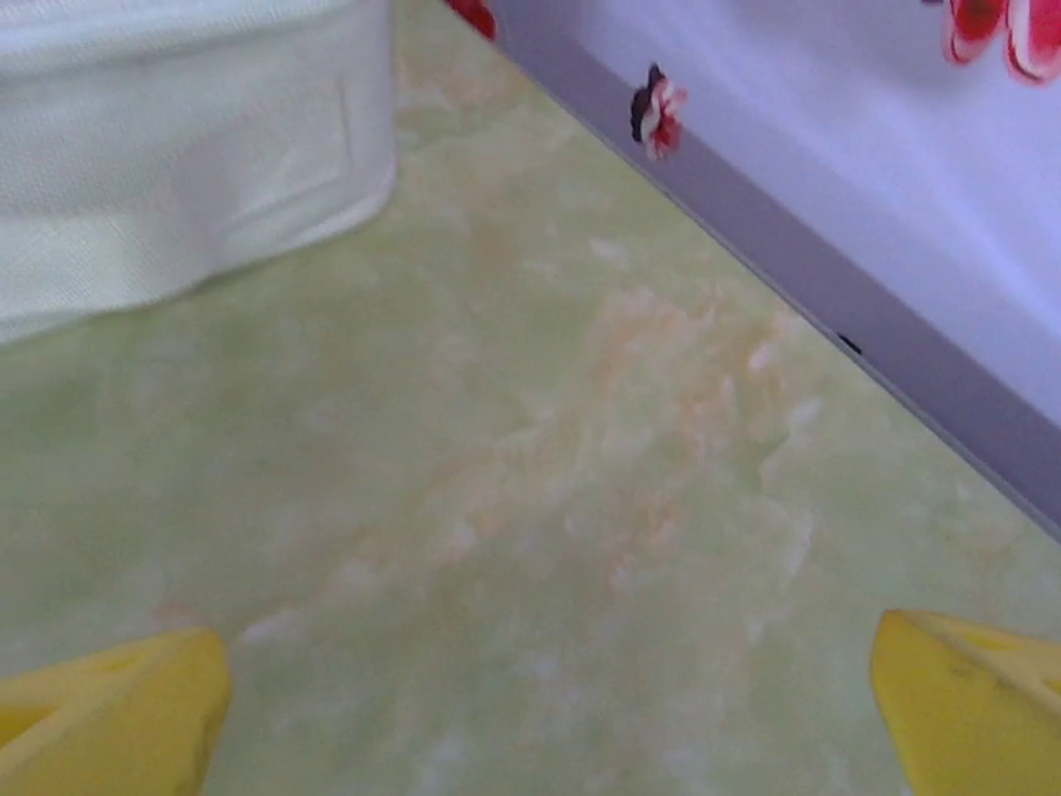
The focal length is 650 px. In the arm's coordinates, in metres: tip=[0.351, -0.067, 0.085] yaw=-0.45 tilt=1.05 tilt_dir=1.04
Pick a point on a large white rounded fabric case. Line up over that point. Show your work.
Large white rounded fabric case: pixel (189, 140)
Spot straight below the gripper: (510, 731)
Gap right in the image ≈ -0.091 m
Gap up in the image ≈ 0.133 m
Image right, in the arm's axes = (cos(yaw), sin(yaw)) = (cos(-0.45), sin(-0.45)) = (0.900, -0.435)
Image up, in the arm's axes = (-sin(yaw), cos(yaw)) = (0.435, 0.900)
Move = gap right · image right + gap up · image up = -0.091 · (0.900, -0.435) + 0.133 · (0.435, 0.900) = (-0.024, 0.159) m
New position = tip + move = (0.351, -0.067) + (-0.024, 0.159) = (0.327, 0.092) m
Distance to move = √((-0.024)² + 0.159²) = 0.161 m
Lined up already (within 0.02 m)? 0.161 ≥ 0.02, so no
